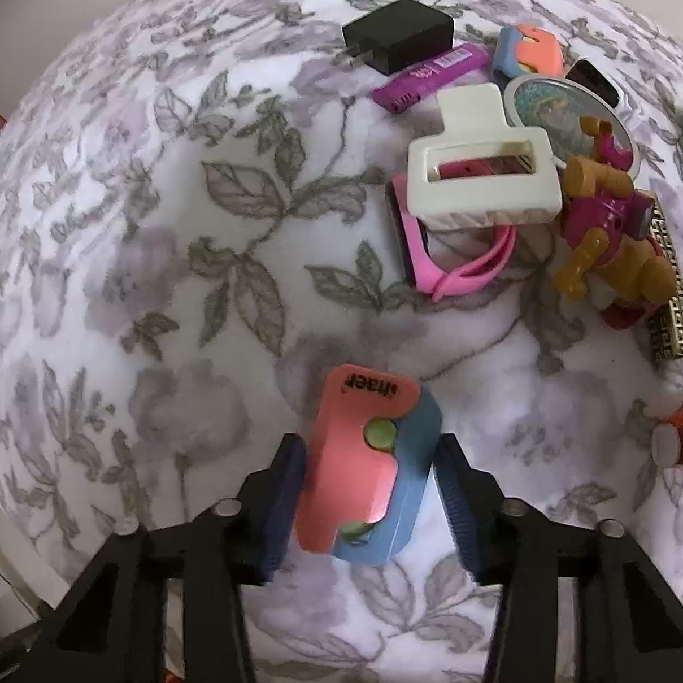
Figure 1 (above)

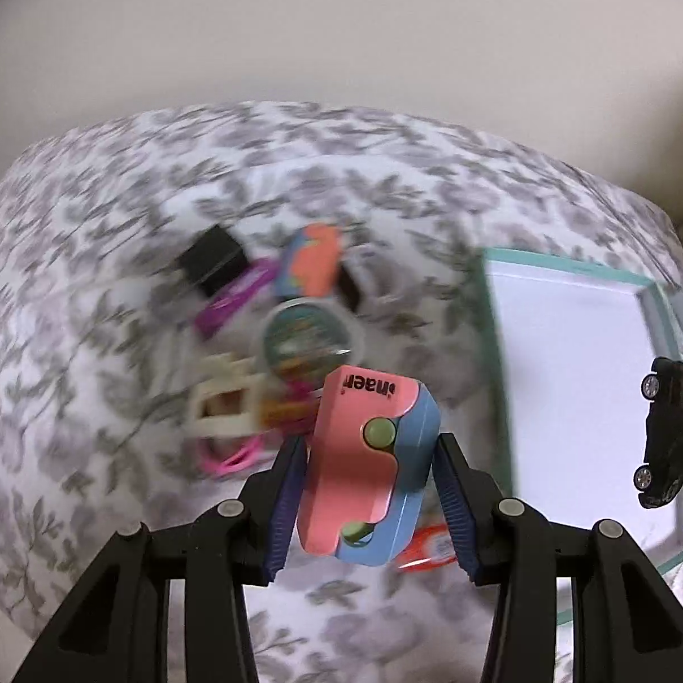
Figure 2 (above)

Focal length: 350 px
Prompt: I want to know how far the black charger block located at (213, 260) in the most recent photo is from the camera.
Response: 23.9 centimetres, roughly.

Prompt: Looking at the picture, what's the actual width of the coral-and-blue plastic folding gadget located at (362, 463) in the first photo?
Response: Probably around 4.2 centimetres.

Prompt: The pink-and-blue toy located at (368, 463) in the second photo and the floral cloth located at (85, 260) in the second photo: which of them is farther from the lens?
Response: the floral cloth

